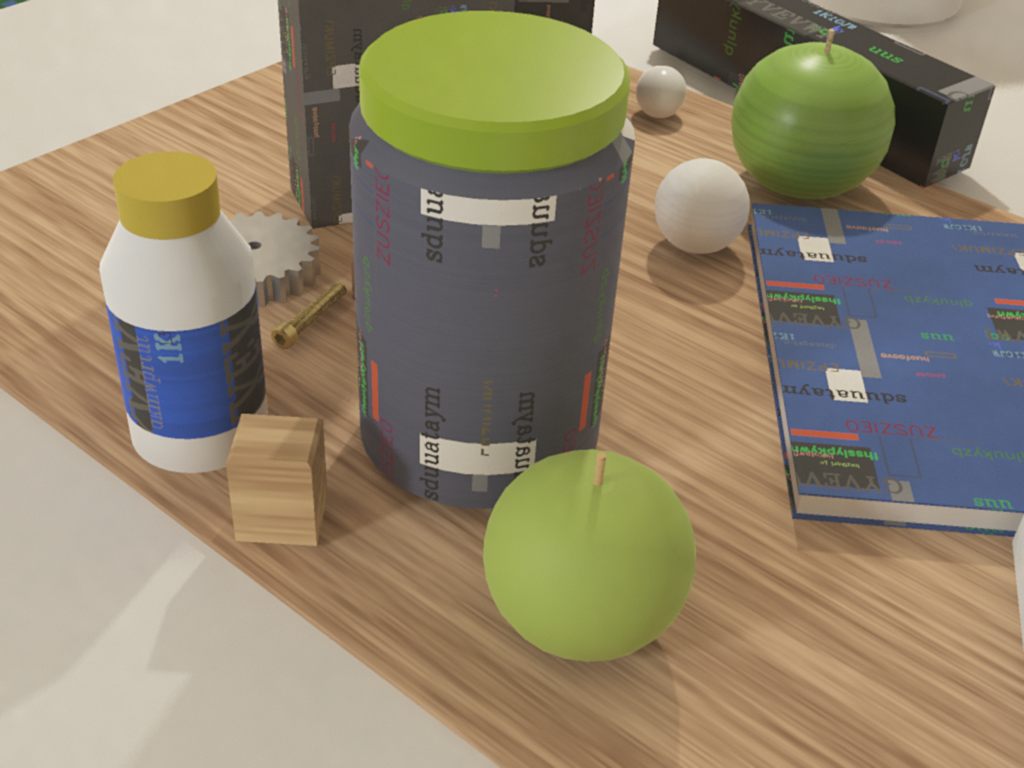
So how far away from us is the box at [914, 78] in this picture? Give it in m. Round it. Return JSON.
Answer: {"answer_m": 0.58}
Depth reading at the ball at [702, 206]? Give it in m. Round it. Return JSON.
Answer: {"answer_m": 0.51}
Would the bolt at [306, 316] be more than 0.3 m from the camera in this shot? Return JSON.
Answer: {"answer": true}
